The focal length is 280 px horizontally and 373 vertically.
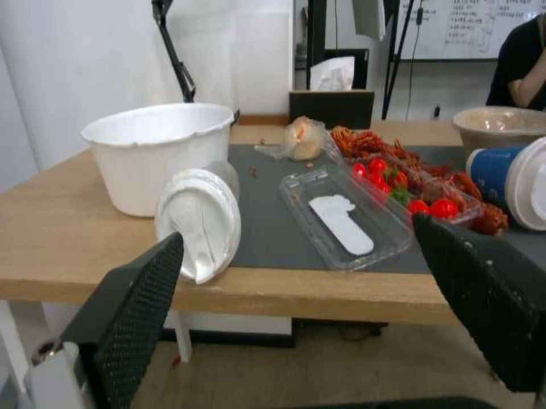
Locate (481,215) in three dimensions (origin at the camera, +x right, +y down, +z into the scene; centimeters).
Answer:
(24.7, 0.6, 32.4)

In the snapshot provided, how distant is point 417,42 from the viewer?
239.8 cm

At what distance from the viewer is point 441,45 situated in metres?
2.392

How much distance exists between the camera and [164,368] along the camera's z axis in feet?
3.732

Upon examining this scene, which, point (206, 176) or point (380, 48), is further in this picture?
point (380, 48)

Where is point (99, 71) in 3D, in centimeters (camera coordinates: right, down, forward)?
(-56.6, -33.7, 89.4)

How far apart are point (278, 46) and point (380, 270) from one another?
63.2 centimetres

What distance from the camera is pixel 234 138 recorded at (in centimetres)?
72.2

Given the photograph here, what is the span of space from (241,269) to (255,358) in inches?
37.48

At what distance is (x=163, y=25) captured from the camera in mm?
758

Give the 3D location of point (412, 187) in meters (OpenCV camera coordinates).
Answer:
(0.218, -0.024, 0.429)

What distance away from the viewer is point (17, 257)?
1.130 feet

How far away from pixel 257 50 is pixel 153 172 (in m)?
0.530

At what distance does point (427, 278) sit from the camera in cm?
28.7

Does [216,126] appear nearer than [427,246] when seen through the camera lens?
No

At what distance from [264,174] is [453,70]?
2.888 meters

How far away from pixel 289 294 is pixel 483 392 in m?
1.173

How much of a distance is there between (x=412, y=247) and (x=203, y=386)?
0.993 meters

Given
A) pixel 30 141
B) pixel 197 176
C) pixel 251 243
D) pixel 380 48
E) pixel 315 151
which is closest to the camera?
pixel 197 176

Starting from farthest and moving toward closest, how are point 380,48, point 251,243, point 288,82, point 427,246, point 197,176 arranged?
point 380,48
point 288,82
point 251,243
point 197,176
point 427,246

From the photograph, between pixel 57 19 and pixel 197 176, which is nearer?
pixel 197 176

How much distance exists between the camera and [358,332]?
125.3cm

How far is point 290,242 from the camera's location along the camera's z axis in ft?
1.144
